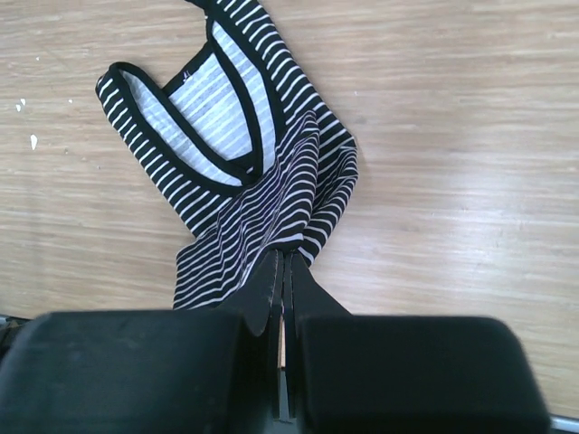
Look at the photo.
Seen from the camera, the spot at (x=522, y=214) lies at a depth of 28 cm.
Seen from the camera, the spot at (x=52, y=59) lies at a depth of 38 cm.
Seen from the camera, the spot at (x=457, y=256) lies at a depth of 30 cm.
Seen from the camera, the spot at (x=71, y=269) lies at a depth of 42 cm.
Seen from the camera, the spot at (x=55, y=26) lies at a depth of 37 cm.
Seen from the camera, the spot at (x=101, y=292) lies at a depth of 41 cm.
The photo places the spot at (x=450, y=49) at a depth of 28 cm.
